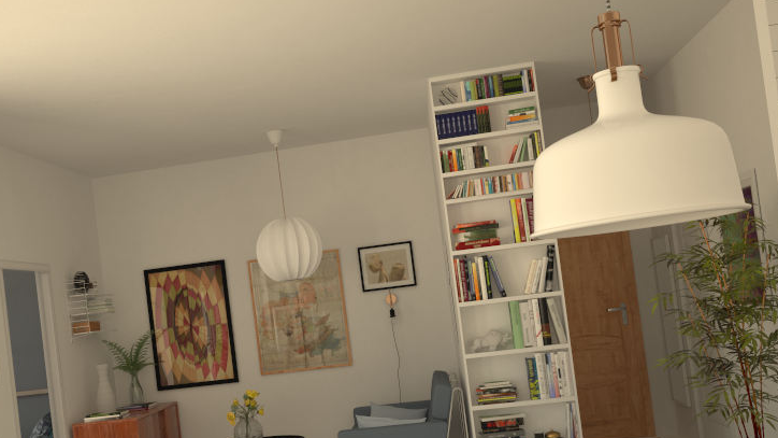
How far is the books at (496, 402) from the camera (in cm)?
658.0
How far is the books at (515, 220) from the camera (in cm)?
660.4
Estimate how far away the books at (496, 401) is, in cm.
657.9
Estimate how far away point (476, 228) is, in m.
6.633
